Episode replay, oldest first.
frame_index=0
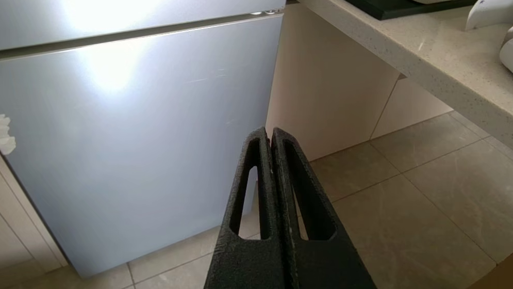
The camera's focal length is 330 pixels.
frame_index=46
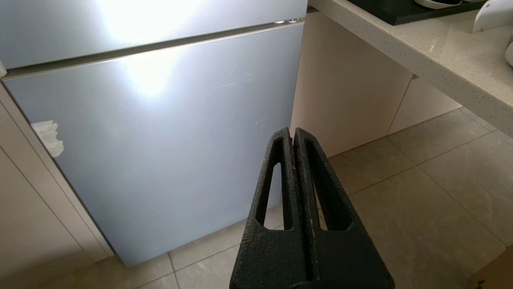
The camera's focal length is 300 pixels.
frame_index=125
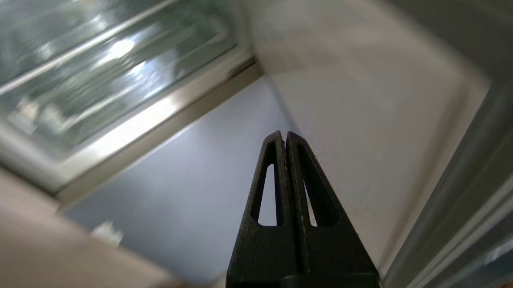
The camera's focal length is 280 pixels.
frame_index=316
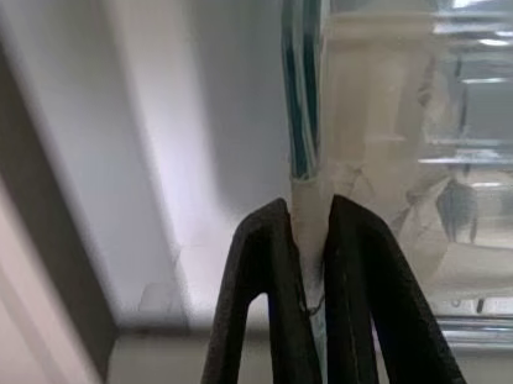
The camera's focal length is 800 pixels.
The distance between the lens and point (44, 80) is 207 millimeters.
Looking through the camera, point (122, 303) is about 278 millimeters away.
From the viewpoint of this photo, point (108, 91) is 209 millimeters away.
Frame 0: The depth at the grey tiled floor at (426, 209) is 1388 millimeters.
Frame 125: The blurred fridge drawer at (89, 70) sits 555 millimeters from the camera.
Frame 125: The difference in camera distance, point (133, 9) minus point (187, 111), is -145 millimeters.
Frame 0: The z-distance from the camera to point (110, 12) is 561 millimeters.
